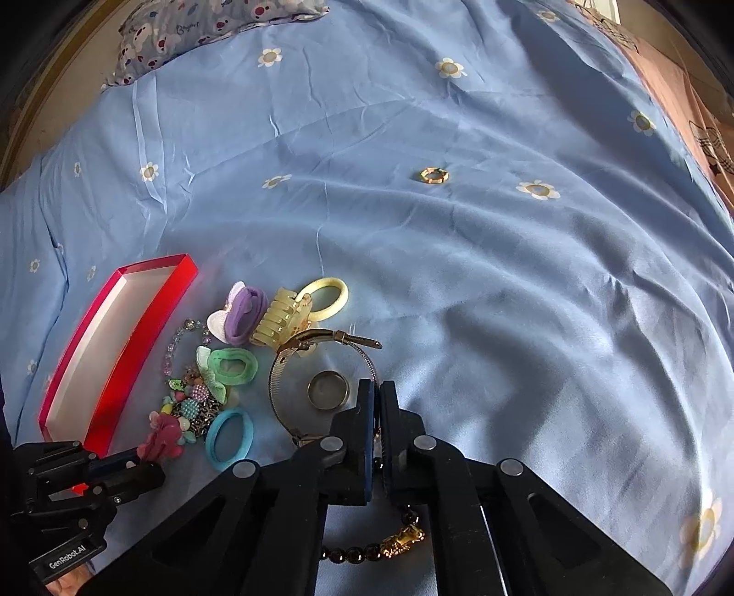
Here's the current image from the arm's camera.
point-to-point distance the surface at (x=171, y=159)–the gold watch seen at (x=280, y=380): 53.6 centimetres
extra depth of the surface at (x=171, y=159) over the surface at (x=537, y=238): 21.7 centimetres
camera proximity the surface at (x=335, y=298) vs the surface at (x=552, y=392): the surface at (x=552, y=392)
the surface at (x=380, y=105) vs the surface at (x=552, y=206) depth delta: 14.7 centimetres
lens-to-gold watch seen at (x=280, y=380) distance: 15.7 centimetres
